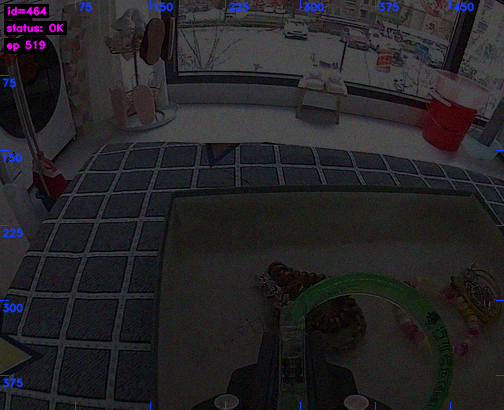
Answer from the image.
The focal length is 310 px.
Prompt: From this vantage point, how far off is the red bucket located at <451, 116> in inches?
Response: 58.9 inches from the camera.

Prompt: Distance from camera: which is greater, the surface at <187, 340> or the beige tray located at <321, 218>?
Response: My answer is the beige tray located at <321, 218>.

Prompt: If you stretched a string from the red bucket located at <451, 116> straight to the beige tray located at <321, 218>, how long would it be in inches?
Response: 67.9 inches

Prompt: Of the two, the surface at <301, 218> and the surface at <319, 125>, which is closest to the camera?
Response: I'd say the surface at <301, 218>.

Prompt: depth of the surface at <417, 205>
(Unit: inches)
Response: I'd say 10.1 inches.

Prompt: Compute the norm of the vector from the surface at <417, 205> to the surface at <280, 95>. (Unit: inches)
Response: I get 67.8 inches.

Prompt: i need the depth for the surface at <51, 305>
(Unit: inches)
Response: It's about 7.6 inches away.

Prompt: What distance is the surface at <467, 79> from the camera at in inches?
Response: About 60.3 inches.

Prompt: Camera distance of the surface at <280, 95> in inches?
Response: That's 72.6 inches.

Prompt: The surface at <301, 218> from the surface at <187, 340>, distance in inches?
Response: Just about 5.1 inches.

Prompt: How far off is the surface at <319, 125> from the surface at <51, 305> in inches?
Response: Straight line: 66.2 inches.

